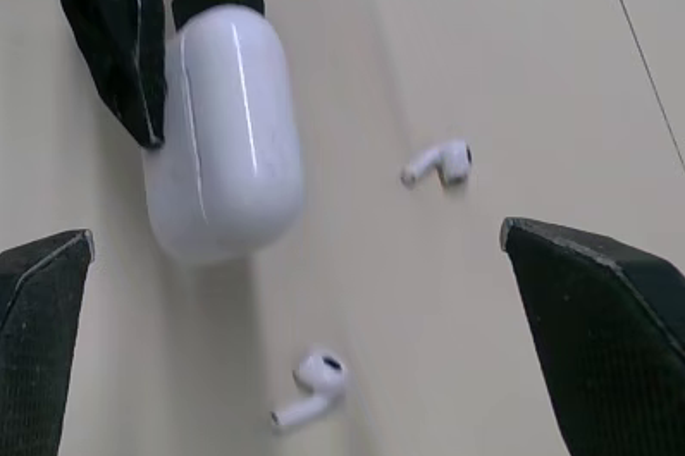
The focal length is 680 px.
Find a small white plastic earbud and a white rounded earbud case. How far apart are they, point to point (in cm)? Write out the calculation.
Small white plastic earbud: pixel (322, 374), depth ≈ 23.1 cm
White rounded earbud case: pixel (222, 181), depth ≈ 13.5 cm
Gap in the image plane ≈ 7.3 cm
Depth gap = 23.1 − 13.5 = 9.6 cm
Distance = √(gap in the image plane² + depth gap²) = √(7.3² + 9.6²) = 12.1 cm
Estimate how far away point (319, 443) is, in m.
0.222
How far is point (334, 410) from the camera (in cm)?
22.8
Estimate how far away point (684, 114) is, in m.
0.341
